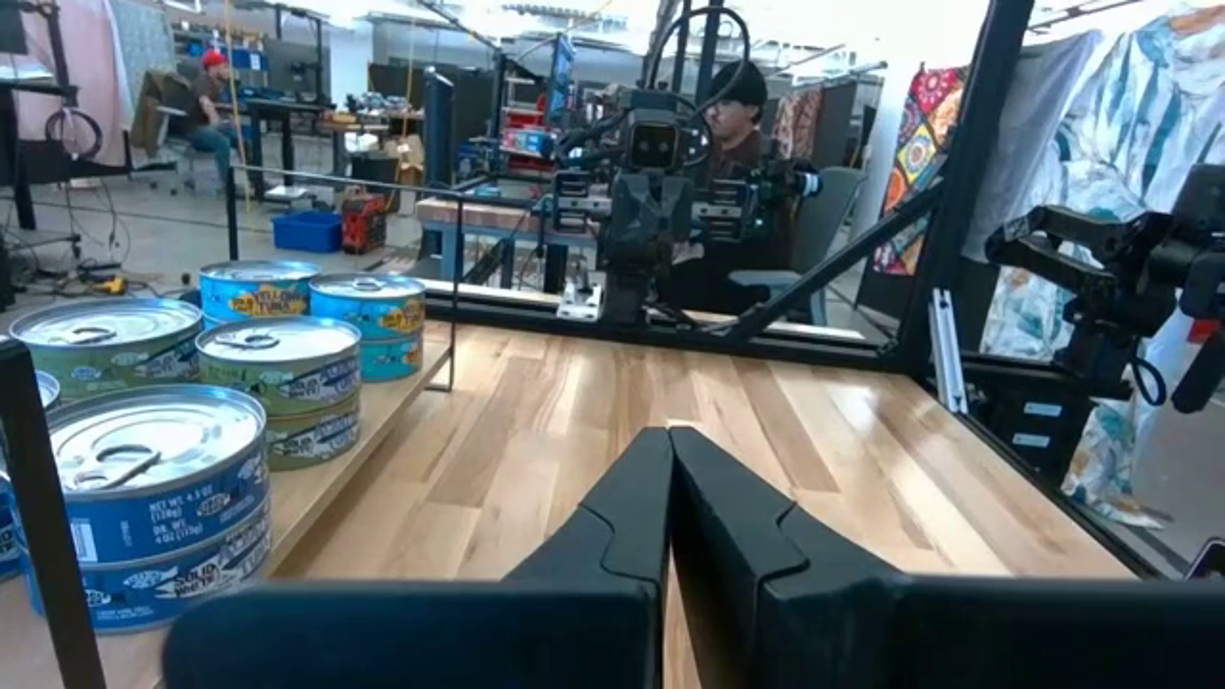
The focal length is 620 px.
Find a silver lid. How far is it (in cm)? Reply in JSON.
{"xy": [100, 322], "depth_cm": 35.3}
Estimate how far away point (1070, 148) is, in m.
2.076
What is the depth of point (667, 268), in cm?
74.5
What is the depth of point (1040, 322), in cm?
200.4
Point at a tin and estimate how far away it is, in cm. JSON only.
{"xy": [282, 360], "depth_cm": 33.0}
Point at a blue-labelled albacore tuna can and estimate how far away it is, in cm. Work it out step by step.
Pixel: (249, 288)
Opposite edges: (201, 290), (309, 290)
Size in the image = 309 - 201 = 108 px
True size ~ 7.5 cm
Distance from the camera = focal length * true size / size in the image = 620 * 7.5 / 108 = 43.1 cm
